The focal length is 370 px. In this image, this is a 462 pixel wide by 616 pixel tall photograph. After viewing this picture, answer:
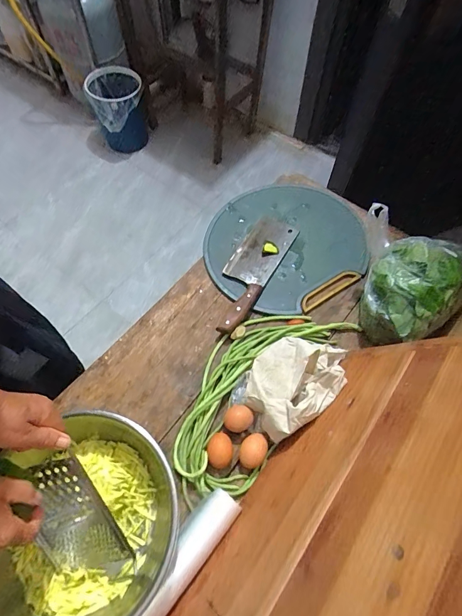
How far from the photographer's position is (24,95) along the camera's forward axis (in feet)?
6.650

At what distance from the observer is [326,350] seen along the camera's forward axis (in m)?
0.630

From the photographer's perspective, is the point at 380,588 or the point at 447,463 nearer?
the point at 380,588

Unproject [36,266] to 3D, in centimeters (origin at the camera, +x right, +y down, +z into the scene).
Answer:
(-76.9, -16.5, 144.5)

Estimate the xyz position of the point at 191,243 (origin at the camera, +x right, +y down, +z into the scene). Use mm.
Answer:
(-159, -259, 1460)

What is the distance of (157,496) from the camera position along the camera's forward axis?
0.567 metres

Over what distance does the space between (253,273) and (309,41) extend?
38.38 inches

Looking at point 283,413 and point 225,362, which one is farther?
point 225,362

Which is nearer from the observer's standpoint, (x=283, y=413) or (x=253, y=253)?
(x=283, y=413)

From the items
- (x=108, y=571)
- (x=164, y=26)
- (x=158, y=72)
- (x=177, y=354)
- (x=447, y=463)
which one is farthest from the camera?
(x=158, y=72)

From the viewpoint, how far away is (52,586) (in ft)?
1.586

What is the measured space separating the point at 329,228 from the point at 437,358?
0.431 metres

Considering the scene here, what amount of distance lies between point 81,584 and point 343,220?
0.792m

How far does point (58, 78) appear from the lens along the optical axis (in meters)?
1.877

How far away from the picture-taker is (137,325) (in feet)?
2.291

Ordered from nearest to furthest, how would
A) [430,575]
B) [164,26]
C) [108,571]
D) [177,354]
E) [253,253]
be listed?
[430,575]
[108,571]
[177,354]
[253,253]
[164,26]

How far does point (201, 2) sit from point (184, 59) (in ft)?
0.952

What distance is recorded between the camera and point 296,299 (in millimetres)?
711

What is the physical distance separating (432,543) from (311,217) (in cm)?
65.8

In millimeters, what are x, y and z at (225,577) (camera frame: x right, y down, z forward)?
(-7, 333, 452)

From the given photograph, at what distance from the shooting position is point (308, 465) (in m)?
0.497

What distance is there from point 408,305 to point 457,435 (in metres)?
0.291

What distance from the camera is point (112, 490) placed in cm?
52.6
